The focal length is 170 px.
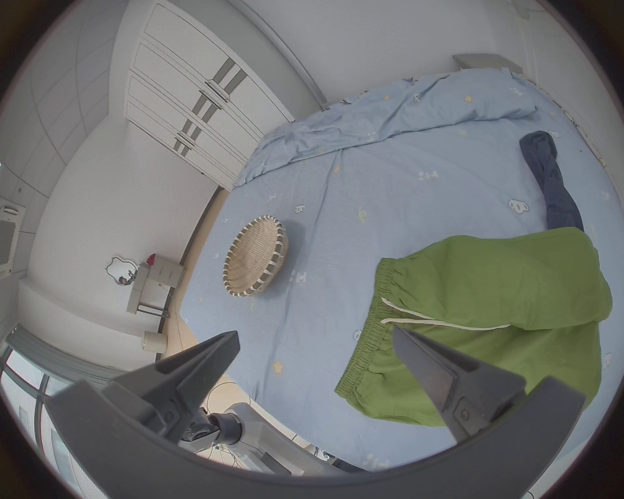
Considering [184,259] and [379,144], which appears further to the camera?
[184,259]

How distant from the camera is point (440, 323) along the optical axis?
0.215m

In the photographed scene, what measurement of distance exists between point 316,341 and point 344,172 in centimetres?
50.4

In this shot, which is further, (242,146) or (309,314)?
(242,146)

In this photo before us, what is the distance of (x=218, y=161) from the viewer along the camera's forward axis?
161.1 centimetres

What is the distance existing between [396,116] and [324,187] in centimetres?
36.2

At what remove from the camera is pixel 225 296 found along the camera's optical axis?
617mm

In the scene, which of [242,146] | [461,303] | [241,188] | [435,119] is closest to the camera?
[461,303]

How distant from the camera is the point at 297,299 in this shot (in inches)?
16.54

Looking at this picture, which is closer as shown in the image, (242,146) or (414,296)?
(414,296)

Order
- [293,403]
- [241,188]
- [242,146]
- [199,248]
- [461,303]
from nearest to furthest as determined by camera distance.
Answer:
1. [461,303]
2. [293,403]
3. [241,188]
4. [242,146]
5. [199,248]

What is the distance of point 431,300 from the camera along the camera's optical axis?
0.204 meters

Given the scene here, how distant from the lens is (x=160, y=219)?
226.6 cm

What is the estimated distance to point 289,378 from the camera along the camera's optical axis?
0.335m

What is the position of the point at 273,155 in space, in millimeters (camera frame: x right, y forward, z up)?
(-203, 819, 508)

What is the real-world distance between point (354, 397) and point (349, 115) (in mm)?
899

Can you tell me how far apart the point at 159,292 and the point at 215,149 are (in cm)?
265.9

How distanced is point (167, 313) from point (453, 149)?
13.160ft

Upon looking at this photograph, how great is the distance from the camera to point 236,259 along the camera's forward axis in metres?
0.601

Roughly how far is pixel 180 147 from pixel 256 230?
6.240ft

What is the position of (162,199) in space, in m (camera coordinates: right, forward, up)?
(-2.561, 2.241, 0.873)

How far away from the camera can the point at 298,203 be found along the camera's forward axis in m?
0.591

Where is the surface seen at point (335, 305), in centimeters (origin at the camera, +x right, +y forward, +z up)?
(5.2, 35.9, -12.3)
